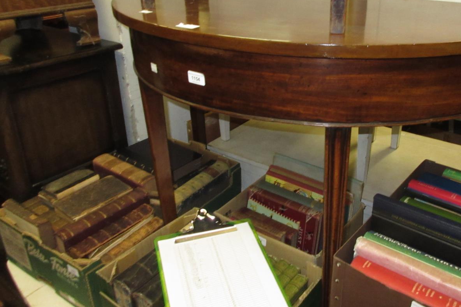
How far does the camera sit from the hardback book with green spine at [434, 262] (inches)? A rough figure will do.
=> 31 inches
Camera-to-leather-bound book at [98, 218] range (inches)? A rough figure will do.
=> 40 inches
